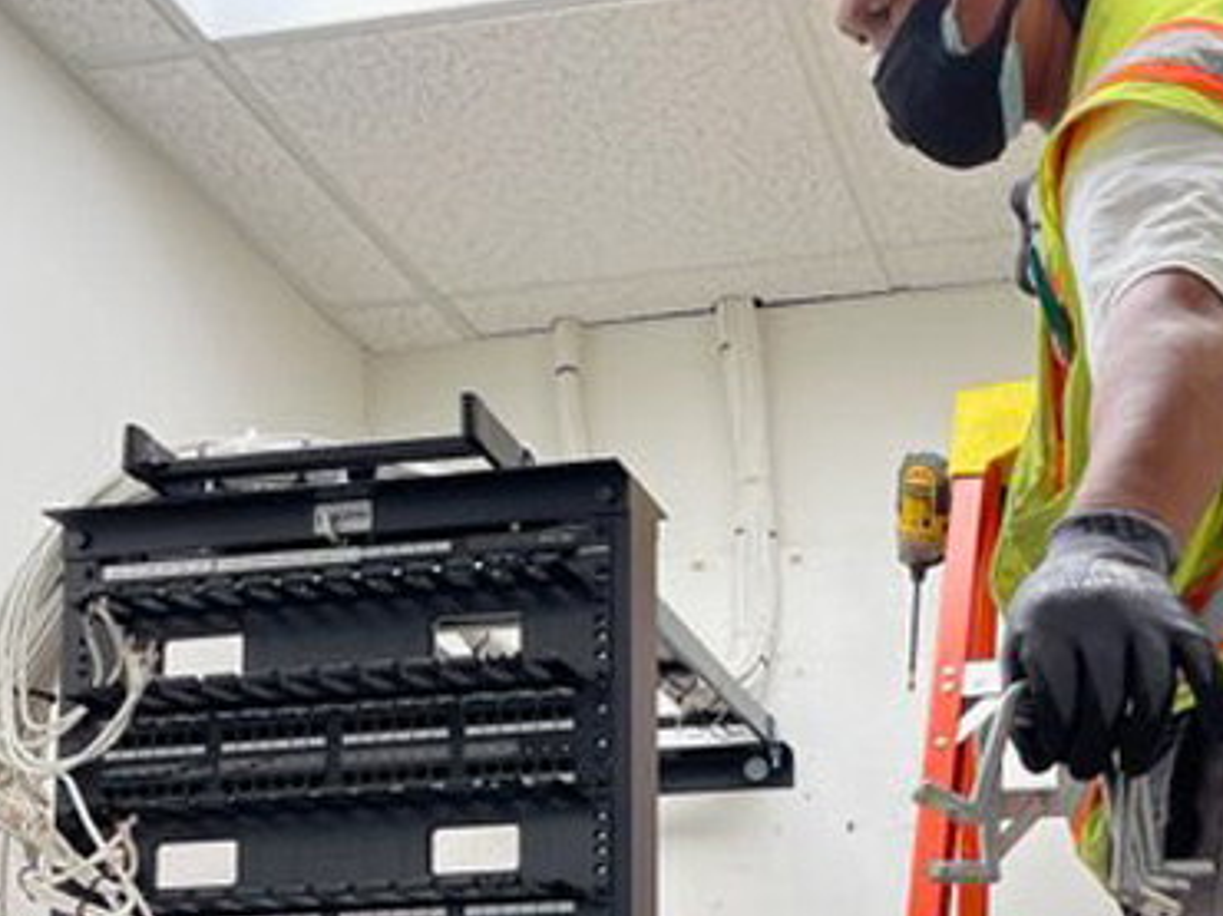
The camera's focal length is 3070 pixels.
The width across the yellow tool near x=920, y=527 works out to 0.06 m.
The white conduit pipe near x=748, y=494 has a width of 0.05 m.
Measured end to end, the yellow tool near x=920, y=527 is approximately 0.28 m.
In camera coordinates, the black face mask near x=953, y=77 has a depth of 2.55 m.
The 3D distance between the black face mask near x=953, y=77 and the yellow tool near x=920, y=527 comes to 1.13 m.
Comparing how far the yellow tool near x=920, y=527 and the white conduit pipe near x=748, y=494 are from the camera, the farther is the white conduit pipe.
